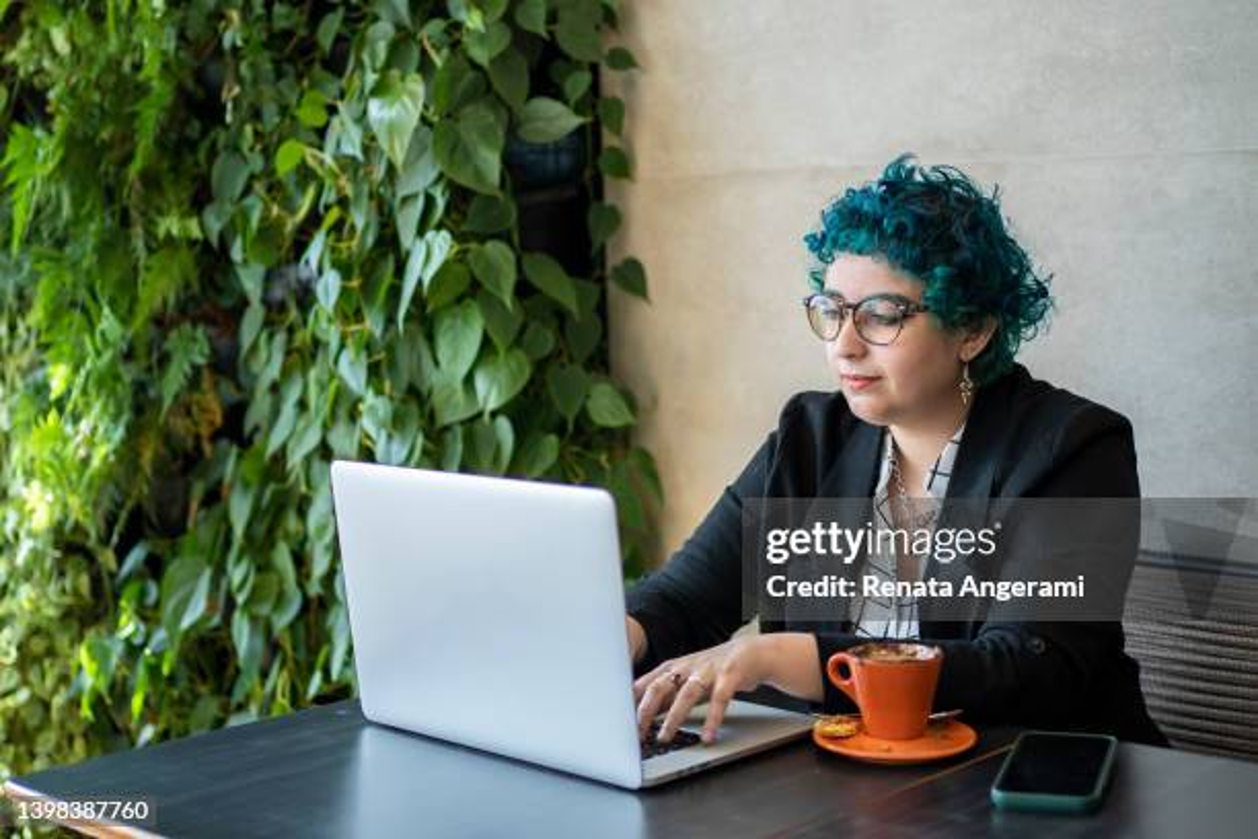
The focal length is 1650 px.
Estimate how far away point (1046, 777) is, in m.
1.467
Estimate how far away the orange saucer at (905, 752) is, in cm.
158.5
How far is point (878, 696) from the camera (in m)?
1.587
